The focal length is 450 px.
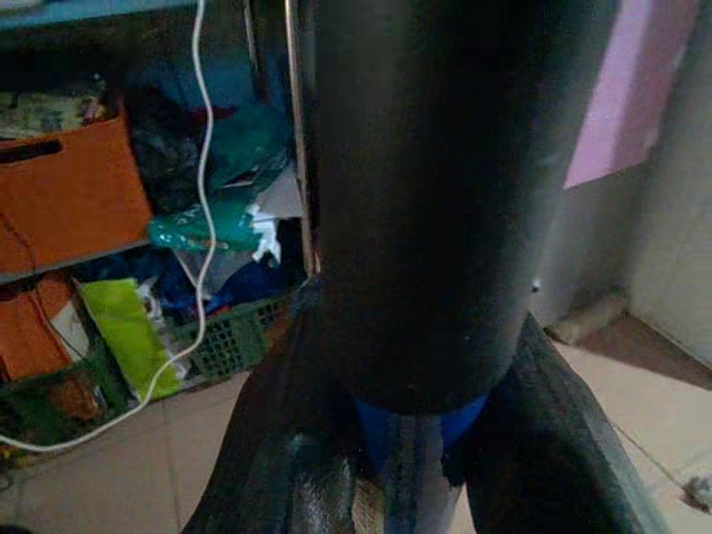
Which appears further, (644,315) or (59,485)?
(644,315)

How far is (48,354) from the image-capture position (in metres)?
0.816

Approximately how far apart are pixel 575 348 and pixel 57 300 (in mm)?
1037

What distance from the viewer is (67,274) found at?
79.4 centimetres

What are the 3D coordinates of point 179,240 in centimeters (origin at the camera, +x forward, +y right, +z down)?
(74.9, -29.3, -3.6)

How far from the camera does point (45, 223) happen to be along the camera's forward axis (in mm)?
678

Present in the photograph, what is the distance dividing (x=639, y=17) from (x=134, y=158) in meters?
0.760

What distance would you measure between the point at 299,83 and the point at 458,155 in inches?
28.32

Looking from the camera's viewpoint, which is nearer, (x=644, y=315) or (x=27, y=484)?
(x=27, y=484)

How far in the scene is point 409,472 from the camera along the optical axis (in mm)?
69

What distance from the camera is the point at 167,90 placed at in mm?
876

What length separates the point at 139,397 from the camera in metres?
0.947

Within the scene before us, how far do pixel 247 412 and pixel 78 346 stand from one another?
93.2cm

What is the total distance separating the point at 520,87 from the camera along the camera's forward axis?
0.143 feet

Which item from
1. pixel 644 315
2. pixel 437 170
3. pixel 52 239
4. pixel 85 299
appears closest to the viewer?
pixel 437 170

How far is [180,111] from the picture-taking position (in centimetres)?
79.7

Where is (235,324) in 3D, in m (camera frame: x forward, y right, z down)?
(0.944, -0.252, 0.129)
